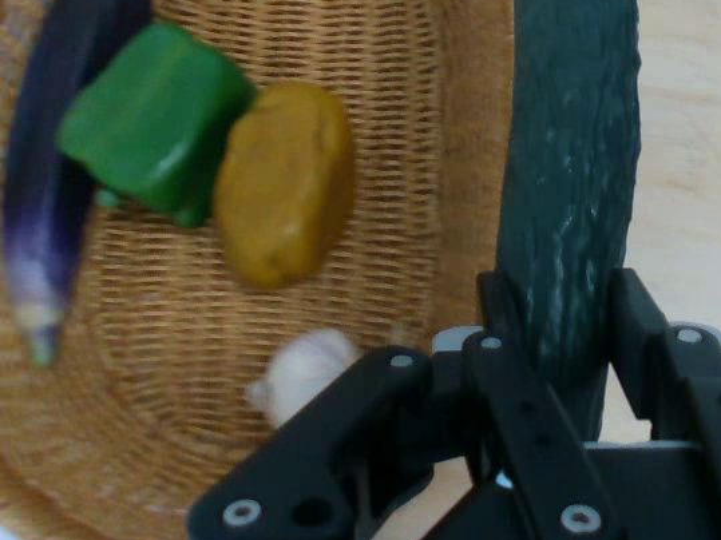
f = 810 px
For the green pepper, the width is 6.0 cm.
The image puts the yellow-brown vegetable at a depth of 32.9 cm.
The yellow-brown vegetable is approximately 5.9 cm in width.
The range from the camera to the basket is 40.5 cm.
